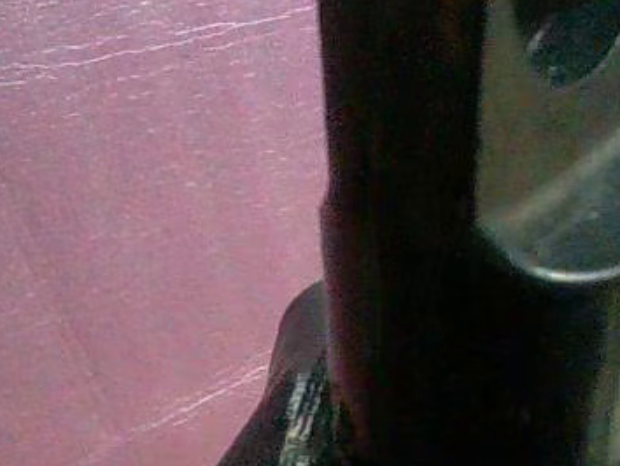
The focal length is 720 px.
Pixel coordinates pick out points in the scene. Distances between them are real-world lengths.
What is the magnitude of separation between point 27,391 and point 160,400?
65 millimetres

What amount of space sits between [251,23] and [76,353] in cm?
16.5

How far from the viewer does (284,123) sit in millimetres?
350

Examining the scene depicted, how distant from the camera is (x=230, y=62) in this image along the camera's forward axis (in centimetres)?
32.4

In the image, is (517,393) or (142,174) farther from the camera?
(142,174)

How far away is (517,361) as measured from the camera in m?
0.049

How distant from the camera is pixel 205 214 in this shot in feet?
1.131

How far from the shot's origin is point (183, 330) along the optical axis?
36.0cm

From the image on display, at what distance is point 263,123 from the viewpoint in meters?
0.344

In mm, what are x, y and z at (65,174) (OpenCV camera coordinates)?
(-96, -22, 302)

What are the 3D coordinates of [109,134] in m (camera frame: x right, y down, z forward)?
(-0.080, -0.039, 0.306)

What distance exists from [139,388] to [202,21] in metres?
0.174

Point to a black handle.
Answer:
[486,235]

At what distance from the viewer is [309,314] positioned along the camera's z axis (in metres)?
0.081

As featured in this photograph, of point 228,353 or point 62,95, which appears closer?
point 62,95

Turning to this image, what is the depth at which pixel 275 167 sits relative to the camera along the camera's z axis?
356 mm

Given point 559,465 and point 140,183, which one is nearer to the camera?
point 559,465

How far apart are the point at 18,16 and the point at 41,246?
0.088 metres
